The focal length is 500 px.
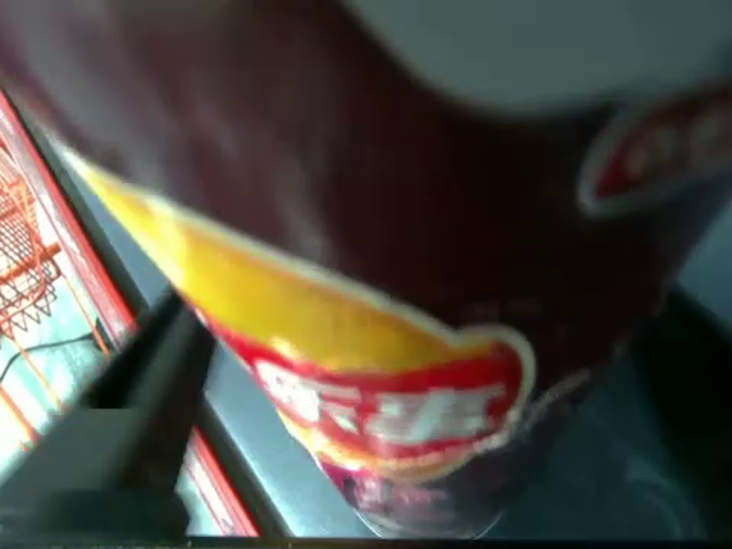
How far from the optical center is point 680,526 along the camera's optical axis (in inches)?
6.88

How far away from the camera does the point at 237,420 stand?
0.759ft

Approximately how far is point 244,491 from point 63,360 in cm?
141.2

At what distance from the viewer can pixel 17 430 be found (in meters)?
1.261

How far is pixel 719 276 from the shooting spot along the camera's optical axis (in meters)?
0.235

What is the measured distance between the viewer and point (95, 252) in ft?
0.929

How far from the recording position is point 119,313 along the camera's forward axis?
25.7cm

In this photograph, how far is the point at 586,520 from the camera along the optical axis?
0.183m

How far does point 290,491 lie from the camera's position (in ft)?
0.685

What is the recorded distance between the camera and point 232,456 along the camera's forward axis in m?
0.222

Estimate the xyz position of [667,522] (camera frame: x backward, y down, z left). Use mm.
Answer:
(-177, 92, -111)

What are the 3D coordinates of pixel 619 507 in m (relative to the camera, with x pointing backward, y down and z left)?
(-0.182, 0.088, -0.096)

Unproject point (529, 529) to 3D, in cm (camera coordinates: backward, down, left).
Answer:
(-18.2, 9.6, -6.1)
